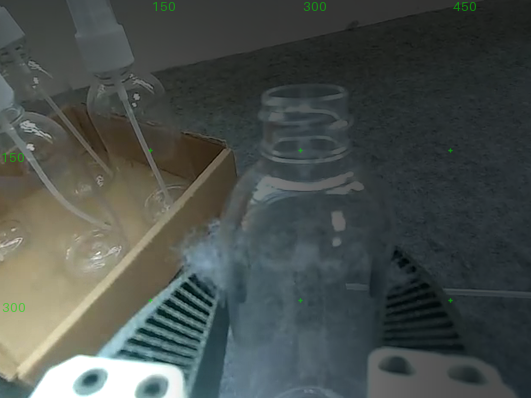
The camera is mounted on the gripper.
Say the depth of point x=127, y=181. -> Somewhere near 283 millimeters.
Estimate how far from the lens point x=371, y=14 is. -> The camera is 424 millimeters from point x=371, y=14.
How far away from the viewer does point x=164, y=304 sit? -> It's about 105 millimeters away.
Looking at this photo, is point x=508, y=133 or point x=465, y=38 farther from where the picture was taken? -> I think point x=465, y=38.
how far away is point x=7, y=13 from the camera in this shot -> Its depth is about 202 millimeters.
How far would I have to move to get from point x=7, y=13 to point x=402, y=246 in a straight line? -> Roughly 248 millimeters.
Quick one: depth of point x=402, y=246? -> Looks like 220 millimeters.
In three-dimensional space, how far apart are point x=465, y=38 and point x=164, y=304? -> Looks like 403 millimeters.
